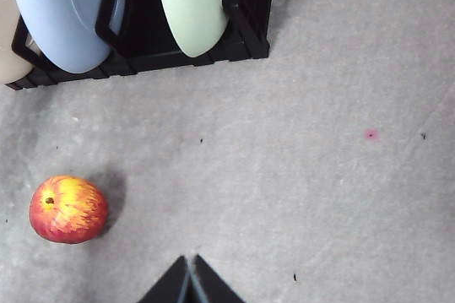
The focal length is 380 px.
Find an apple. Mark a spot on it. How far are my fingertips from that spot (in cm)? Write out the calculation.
Where the fingertips would meet: at (191, 264), depth ≈ 13.4 cm
Apple: at (68, 209), depth ≈ 38.1 cm
Ahead = object depth − fingertip depth = 38.1 − 13.4 = 24.7 cm
Right of the fingertips ≈ -12.3 cm
Down from the fingertips ≈ -0.7 cm
Distance = √(ahead² + right² + down²) = √(24.7² + (-12.3)² + (-0.7)²) = 27.6 cm
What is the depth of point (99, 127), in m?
0.472
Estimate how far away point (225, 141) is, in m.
0.378
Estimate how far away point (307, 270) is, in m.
0.312
